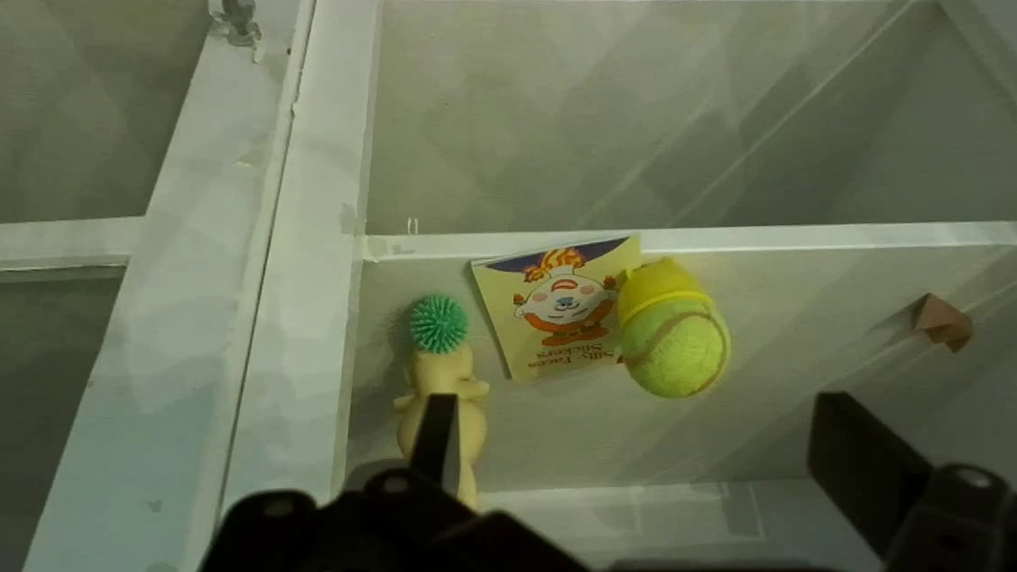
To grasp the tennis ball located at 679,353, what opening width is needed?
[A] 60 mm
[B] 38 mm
A
